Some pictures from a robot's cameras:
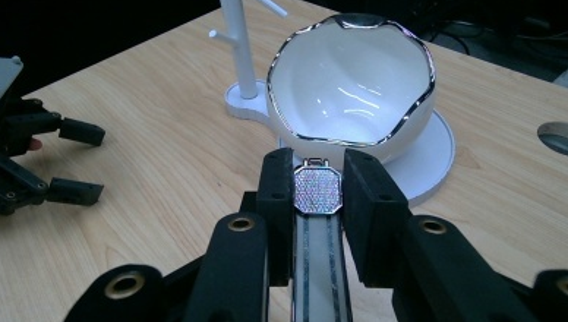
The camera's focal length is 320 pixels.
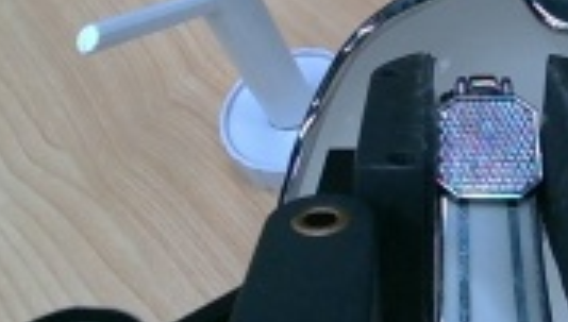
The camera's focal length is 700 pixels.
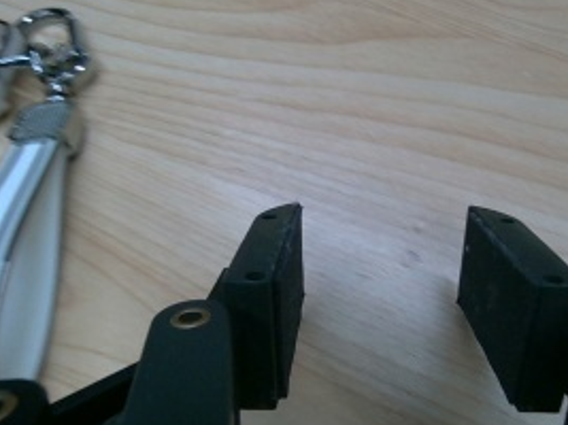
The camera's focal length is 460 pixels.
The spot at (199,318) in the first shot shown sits 48 millimetres from the camera.
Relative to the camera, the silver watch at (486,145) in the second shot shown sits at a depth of 100 millimetres.
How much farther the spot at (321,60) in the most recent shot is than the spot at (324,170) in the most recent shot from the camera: 23 millimetres.
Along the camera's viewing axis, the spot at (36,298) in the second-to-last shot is 291 millimetres out.
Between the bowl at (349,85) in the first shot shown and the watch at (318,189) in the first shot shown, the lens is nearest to the watch.
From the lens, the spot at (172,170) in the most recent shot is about 141 millimetres away.
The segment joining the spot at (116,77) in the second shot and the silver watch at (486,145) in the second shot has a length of 265 millimetres.
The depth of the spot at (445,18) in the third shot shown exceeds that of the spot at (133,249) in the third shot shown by 30 millimetres.
